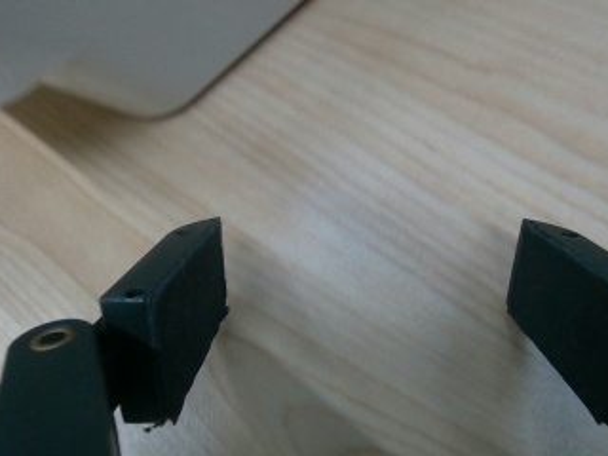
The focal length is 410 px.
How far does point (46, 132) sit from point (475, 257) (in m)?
0.143

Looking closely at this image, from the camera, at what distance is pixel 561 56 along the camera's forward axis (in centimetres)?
14.6

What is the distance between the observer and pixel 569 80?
139mm

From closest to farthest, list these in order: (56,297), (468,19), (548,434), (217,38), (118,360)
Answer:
(118,360) < (548,434) < (56,297) < (217,38) < (468,19)

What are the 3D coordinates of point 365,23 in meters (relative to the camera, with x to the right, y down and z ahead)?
(0.024, -0.080, 0.161)

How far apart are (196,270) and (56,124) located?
102mm

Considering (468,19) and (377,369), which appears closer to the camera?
(377,369)

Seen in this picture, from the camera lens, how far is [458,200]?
119 mm

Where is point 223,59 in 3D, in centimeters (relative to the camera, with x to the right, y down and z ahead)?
(-2.8, -5.8, 14.4)

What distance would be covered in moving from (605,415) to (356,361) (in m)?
0.050

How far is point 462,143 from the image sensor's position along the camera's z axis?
0.423 feet

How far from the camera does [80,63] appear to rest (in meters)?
0.105

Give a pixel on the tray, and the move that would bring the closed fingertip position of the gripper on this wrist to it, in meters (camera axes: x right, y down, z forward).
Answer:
(143, 65), offset (-0.061, -0.053, 0.008)

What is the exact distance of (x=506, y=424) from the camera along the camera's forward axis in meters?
0.090

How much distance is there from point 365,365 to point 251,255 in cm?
4.2

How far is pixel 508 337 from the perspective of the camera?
99 mm

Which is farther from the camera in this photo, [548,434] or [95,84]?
[95,84]

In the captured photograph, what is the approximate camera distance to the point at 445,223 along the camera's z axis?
115mm
